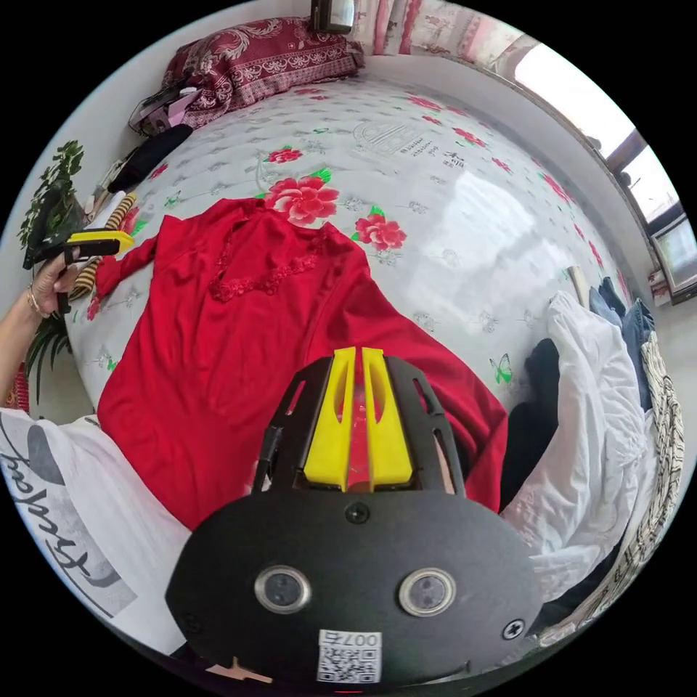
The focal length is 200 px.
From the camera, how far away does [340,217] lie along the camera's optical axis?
0.905 feet

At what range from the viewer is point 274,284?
24.6cm

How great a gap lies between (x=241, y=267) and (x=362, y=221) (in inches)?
7.65

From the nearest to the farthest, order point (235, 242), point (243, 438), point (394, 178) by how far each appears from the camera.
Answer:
1. point (243, 438)
2. point (235, 242)
3. point (394, 178)

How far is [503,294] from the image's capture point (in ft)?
0.915

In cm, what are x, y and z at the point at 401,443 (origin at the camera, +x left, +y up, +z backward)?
(-1.9, -3.1, -6.7)

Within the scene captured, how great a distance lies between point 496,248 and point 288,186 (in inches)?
15.82

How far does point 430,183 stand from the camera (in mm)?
309

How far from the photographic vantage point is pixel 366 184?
0.962 feet

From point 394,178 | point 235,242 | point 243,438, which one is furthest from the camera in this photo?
point 394,178

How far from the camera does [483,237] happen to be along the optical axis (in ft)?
0.970

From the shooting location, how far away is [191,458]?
0.206 meters

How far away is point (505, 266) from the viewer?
290mm

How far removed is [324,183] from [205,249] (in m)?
0.234

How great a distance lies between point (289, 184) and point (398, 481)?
437 millimetres

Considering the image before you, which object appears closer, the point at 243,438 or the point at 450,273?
the point at 243,438

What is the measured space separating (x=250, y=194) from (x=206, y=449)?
1.370ft

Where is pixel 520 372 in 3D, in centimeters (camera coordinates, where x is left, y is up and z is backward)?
(-27.6, -2.7, -25.9)

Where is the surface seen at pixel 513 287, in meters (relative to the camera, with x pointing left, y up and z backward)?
(-0.297, 0.124, -0.284)

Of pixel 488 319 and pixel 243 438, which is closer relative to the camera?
pixel 243 438

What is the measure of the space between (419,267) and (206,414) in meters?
0.354

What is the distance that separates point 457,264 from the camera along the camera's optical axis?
0.278m

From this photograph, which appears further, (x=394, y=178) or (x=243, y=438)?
(x=394, y=178)
